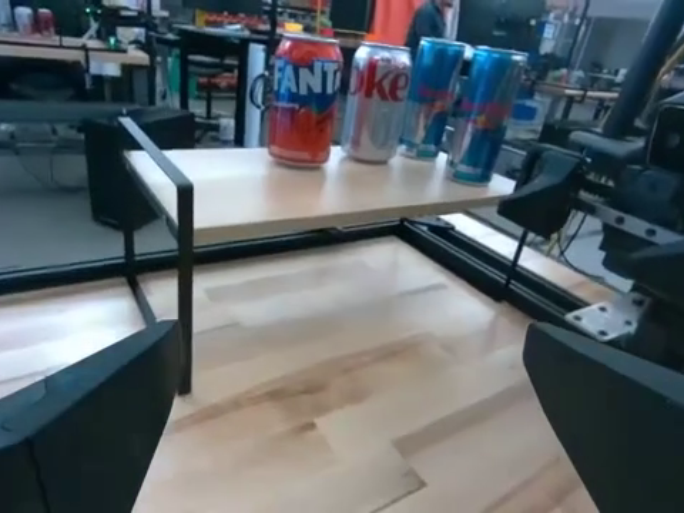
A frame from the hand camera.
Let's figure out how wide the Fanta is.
2.4 inches
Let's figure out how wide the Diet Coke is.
2.5 inches
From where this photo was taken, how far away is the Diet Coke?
19.7 inches
